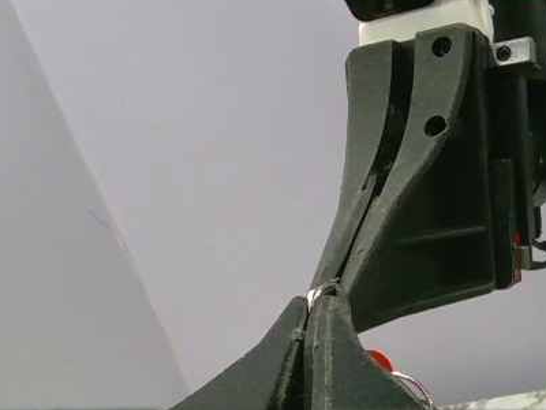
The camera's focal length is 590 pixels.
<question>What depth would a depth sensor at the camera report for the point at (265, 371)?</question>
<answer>~94 mm.</answer>
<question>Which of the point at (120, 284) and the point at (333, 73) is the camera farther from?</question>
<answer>The point at (120, 284).</answer>
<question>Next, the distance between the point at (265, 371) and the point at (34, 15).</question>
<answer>~973 mm.</answer>
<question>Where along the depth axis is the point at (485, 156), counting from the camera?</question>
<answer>~211 mm.</answer>
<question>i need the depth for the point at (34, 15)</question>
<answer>~947 mm.</answer>
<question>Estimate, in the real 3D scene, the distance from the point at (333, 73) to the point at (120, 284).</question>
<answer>~474 mm.</answer>
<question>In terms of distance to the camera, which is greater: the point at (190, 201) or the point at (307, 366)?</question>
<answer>The point at (190, 201).</answer>
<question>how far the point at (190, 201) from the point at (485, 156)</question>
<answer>~742 mm.</answer>
